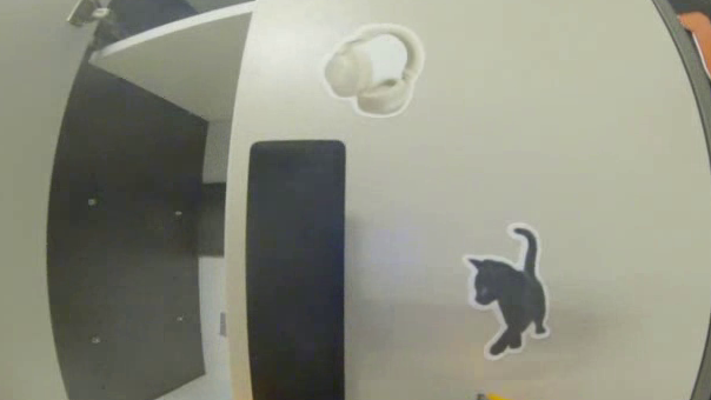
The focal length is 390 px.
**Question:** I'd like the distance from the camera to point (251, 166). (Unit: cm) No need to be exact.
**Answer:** approx. 12 centimeters

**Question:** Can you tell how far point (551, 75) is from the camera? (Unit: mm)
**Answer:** approx. 155 millimeters

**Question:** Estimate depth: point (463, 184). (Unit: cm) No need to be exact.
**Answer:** approx. 15 centimeters

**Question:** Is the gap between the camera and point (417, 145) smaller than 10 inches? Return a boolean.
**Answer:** true

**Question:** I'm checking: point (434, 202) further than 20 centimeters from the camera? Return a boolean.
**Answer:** false

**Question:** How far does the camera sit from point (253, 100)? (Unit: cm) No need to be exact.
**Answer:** approx. 16 centimeters

